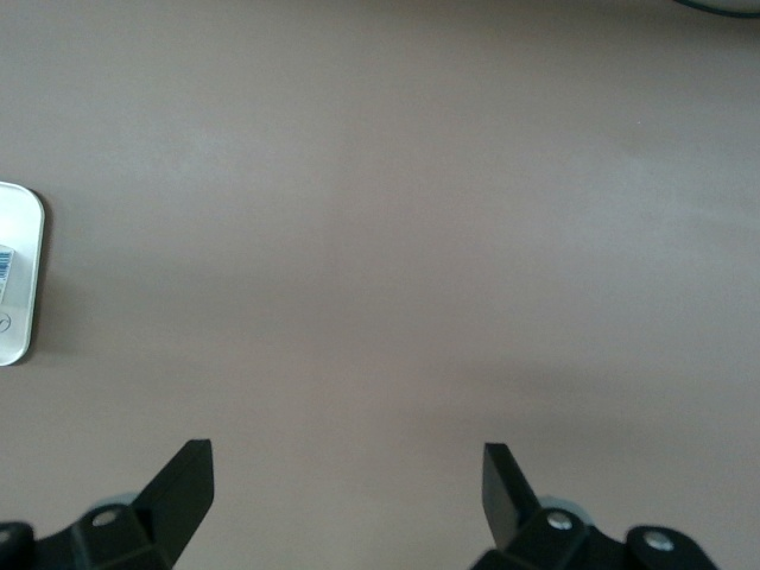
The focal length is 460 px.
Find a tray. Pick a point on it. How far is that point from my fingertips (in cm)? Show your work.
Where the fingertips would meet: pixel (352, 454), depth ≈ 16.4 cm
Tray: pixel (18, 286), depth ≈ 54.7 cm
Ahead = object depth - fingertip depth = 54.7 - 16.4 = 38.3 cm
Right of the fingertips ≈ -42.7 cm
Down from the fingertips ≈ -6.0 cm
Total distance = √(ahead² + right² + down²) = √(38.3² + (-42.7)² + (-6.0)²) = 57.7 cm
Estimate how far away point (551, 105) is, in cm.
55.6
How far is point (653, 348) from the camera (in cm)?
58.6
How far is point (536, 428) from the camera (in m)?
0.589
